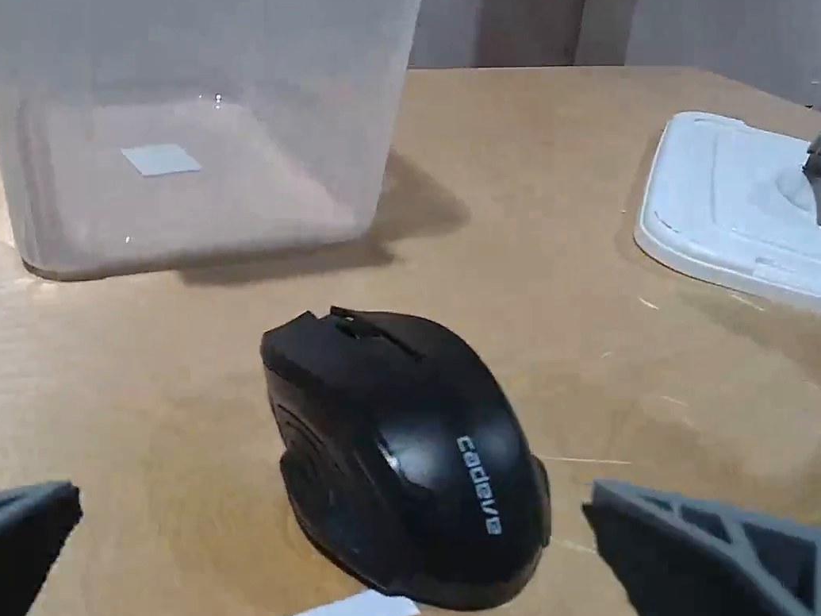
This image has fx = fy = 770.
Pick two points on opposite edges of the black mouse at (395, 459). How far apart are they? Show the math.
Actual size ≈ 6.9 cm
Edge pixels: (283, 479), (524, 437)
Size in pixels = √((524 - 283)² + (479 - 437)²) = 245 px
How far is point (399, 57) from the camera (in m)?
0.323
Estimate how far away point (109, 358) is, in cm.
27.2
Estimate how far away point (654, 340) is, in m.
0.313
